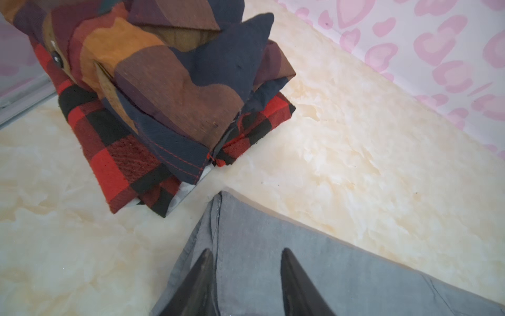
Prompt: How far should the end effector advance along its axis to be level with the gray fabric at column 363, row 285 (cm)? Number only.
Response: 5.8

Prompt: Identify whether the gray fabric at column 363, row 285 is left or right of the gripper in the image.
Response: right

